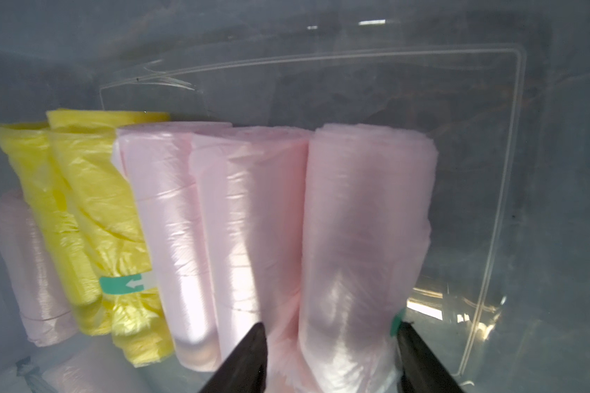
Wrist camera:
Would `dist(the yellow roll at x=101, y=206) < dist(the pink roll at x=50, y=325)` evaluate to true, with dist measured from the camera?
yes
If this were one lens of a stereo pair, which would show the larger disparity between left and right images: the pink roll at x=50, y=325 or the yellow roll at x=101, y=206?
the yellow roll
If the green arrow sticker at x=132, y=283 were slid straight up to the top edge of the photo, would it still be in the left half?
yes
Starting at the middle of the photo, does the path to the green arrow sticker at x=132, y=283 head towards or away from the right border?
away from
If the gripper swept sideways toward the pink roll at x=50, y=325, which of its sides, right or left, would the gripper reach last, as seen from the camera?
left
Turn the image a quarter turn anticlockwise: which of the yellow roll at x=101, y=206 or the green arrow sticker at x=132, y=283 is then nearer the right-hand edge?
the green arrow sticker
